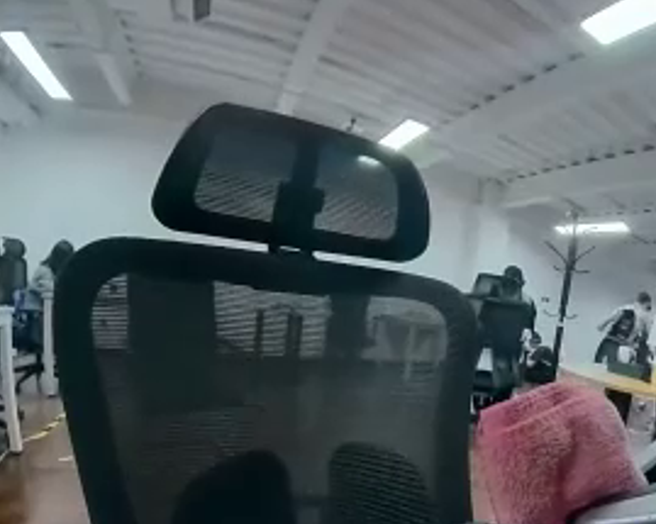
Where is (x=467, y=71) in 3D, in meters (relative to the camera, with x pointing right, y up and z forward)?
(1.026, 1.647, 2.916)

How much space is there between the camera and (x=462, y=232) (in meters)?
4.969

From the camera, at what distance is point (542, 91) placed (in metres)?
2.618

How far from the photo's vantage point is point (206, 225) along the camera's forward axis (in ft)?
1.500

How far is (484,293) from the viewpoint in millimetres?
2335

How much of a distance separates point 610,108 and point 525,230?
94.84 inches

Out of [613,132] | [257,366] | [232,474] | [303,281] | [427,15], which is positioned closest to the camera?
[232,474]

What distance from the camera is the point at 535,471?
0.110 meters

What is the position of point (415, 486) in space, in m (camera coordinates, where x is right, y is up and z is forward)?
(0.086, -0.259, 0.371)

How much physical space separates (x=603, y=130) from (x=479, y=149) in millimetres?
1546

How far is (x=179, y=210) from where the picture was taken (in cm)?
43.8

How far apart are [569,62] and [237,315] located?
3.057 metres

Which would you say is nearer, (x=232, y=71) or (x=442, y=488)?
(x=442, y=488)

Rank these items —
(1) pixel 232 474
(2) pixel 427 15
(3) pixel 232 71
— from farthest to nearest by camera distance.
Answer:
(3) pixel 232 71 > (2) pixel 427 15 > (1) pixel 232 474

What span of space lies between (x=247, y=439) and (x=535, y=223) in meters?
5.224

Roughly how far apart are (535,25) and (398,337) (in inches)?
105.29

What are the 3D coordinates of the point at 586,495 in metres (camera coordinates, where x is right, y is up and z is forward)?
(0.094, -0.090, 0.098)

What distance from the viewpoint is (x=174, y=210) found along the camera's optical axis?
435mm

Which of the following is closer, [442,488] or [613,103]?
[442,488]

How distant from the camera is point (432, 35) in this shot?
102.64 inches

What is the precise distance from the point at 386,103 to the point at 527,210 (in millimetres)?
2517

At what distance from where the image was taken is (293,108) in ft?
12.922
